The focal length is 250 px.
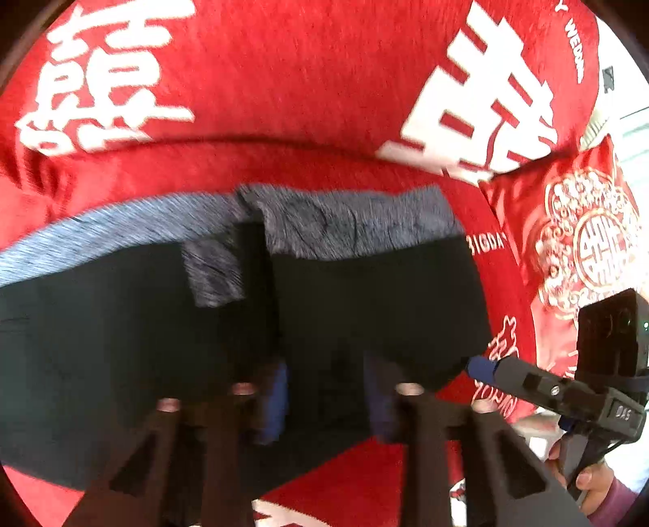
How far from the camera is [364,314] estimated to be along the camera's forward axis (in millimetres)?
160

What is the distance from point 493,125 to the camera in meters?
0.236

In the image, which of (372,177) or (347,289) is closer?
(347,289)

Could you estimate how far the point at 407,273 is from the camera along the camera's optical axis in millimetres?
183

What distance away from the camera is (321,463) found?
0.134 metres

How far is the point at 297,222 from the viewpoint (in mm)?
161

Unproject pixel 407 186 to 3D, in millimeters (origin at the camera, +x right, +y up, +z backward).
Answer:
(95, 104, -271)

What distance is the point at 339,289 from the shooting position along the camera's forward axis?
0.160m

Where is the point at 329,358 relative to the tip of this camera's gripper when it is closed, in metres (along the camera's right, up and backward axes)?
(0.002, -0.015, -0.014)

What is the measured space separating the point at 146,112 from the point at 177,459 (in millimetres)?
194

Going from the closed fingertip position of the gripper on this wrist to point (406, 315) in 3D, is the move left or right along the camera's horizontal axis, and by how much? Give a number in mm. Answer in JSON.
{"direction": "right", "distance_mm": 57}

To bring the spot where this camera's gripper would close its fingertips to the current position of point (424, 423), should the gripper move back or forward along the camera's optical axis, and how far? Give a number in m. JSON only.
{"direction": "back", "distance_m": 0.071}

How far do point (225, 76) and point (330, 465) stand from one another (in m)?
0.282

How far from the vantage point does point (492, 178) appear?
1.294 feet

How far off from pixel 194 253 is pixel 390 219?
144mm

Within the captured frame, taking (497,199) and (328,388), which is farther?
(497,199)

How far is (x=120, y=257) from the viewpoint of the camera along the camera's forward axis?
0.114 meters

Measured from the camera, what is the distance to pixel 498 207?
0.379 m

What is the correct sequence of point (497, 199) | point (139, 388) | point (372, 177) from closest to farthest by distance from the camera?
point (139, 388), point (372, 177), point (497, 199)

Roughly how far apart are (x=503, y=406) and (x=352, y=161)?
38.9cm

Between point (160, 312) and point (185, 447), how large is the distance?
0.285 ft

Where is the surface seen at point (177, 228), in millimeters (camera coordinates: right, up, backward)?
(-89, 28, -130)

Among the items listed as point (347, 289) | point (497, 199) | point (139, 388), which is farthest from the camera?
point (497, 199)

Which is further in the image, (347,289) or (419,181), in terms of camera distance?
(419,181)

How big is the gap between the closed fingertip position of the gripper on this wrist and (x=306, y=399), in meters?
0.040

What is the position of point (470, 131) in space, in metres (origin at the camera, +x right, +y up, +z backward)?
(0.180, 0.181, -0.238)

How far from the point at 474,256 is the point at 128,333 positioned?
0.370 m
